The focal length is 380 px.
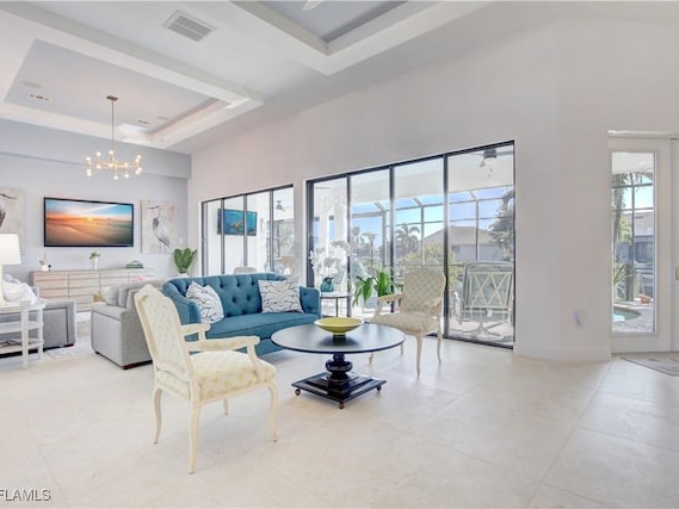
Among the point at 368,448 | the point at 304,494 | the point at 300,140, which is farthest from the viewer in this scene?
the point at 300,140

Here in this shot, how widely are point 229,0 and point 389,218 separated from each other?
323 centimetres

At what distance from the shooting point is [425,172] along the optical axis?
513cm

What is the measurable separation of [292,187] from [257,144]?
4.41ft

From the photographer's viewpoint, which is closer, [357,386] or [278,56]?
[357,386]

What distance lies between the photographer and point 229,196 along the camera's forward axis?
8060mm

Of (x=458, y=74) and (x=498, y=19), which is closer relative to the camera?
(x=498, y=19)

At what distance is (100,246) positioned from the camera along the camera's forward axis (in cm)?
791

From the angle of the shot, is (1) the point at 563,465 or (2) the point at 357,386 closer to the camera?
(1) the point at 563,465

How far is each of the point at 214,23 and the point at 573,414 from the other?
4.67 metres

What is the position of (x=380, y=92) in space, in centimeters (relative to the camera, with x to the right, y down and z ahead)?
(57, -228, 525)

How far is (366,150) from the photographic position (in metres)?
5.45

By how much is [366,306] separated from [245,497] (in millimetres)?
4114

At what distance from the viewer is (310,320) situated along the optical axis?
4.34 metres

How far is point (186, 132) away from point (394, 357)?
5.73 meters

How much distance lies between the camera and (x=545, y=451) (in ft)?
7.01

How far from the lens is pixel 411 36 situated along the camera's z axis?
383cm

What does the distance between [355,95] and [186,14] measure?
254cm

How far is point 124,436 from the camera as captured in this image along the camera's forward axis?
7.91ft

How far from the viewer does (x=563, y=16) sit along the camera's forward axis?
3746mm

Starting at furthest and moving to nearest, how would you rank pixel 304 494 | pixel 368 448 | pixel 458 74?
pixel 458 74, pixel 368 448, pixel 304 494

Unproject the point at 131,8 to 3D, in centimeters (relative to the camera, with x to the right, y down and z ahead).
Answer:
(-198, -235, 365)

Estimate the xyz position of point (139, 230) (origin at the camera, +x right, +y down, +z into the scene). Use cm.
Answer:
(-445, -53, 850)
